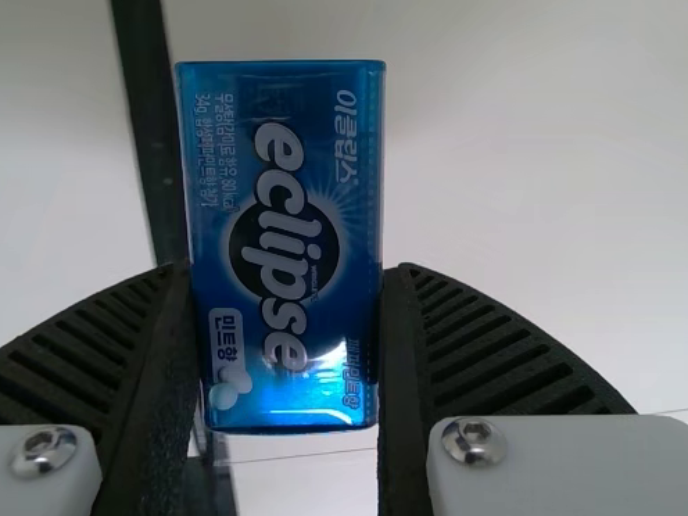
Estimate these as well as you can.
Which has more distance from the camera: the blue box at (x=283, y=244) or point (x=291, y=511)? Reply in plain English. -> It would be point (x=291, y=511).
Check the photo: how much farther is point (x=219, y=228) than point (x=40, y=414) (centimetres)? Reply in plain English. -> My estimate is 2.6 cm.
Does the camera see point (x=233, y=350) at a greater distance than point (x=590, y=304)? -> no
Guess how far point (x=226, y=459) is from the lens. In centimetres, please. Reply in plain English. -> 23.3 cm or so.
